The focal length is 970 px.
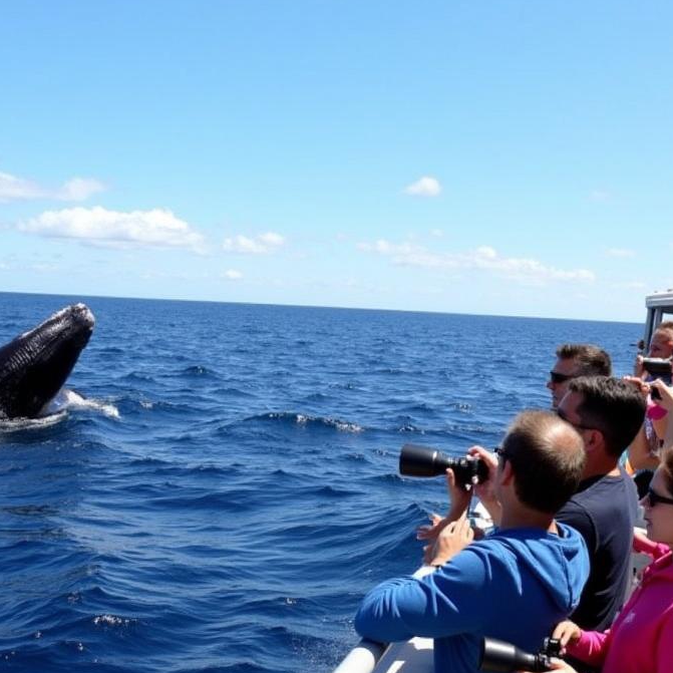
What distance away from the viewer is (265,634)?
765 centimetres

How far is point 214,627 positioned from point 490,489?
5.43 m

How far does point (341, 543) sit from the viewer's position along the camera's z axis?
11.1 m

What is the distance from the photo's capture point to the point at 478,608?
2299 millimetres

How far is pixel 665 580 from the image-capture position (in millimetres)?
2606

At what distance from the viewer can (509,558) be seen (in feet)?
7.65

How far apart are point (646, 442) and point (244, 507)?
27.3 feet

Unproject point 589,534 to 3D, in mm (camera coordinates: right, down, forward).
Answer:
(762, 596, 2900)

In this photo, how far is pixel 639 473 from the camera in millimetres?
6107

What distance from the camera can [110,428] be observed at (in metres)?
18.8

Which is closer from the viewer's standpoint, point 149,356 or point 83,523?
point 83,523

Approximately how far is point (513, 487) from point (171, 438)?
16675 millimetres

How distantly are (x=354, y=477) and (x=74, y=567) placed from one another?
6.99 m

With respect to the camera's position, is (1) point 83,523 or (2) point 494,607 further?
(1) point 83,523

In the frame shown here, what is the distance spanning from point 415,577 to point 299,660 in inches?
190

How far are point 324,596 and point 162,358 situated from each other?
1392 inches

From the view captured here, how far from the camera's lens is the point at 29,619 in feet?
25.4

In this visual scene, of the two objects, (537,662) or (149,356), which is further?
(149,356)

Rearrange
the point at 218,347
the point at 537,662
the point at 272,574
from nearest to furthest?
the point at 537,662 < the point at 272,574 < the point at 218,347

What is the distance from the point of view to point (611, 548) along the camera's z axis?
117 inches

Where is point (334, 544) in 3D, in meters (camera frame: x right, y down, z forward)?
(-0.02, 2.39, 11.06)

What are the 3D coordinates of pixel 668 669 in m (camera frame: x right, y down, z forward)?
(0.85, 0.85, 2.43)

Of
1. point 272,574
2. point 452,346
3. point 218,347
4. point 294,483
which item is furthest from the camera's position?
point 452,346
